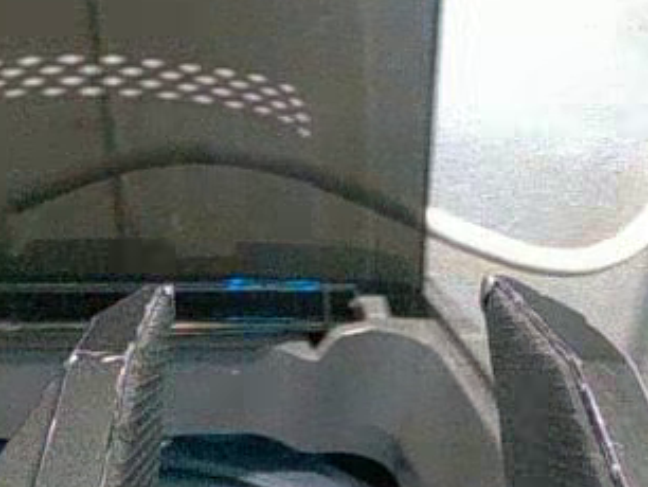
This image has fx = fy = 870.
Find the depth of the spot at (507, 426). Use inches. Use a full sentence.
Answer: Seen from the camera, the spot at (507, 426) lies at a depth of 4.2 in.
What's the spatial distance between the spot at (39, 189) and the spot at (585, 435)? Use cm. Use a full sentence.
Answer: The Euclidean distance from the spot at (39, 189) to the spot at (585, 435) measures 48.5 cm.
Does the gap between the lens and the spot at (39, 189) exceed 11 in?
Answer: yes
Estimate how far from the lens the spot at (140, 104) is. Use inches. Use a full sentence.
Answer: Seen from the camera, the spot at (140, 104) lies at a depth of 20.4 in.
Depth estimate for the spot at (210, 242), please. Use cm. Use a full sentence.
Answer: The z-distance from the camera to the spot at (210, 242) is 55.4 cm.
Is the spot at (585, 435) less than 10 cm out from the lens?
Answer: yes
